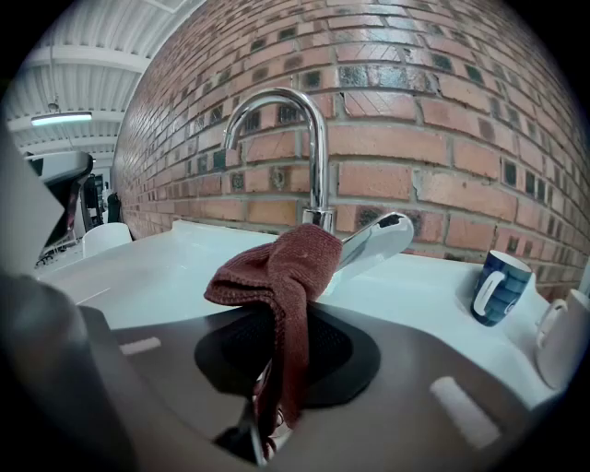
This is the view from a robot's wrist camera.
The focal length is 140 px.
Please compute the straight-line distance between the spot at pixel 422,224 and the spot at pixel 331,311. Give it in cm.
Around 20.4 cm.
Does the spot at pixel 353,166 or the spot at pixel 222,254 sit farther from the camera?
The spot at pixel 222,254.
Give a pixel on a dark red cloth, and its distance along the optical axis in cm.
282,277, 9.5 cm
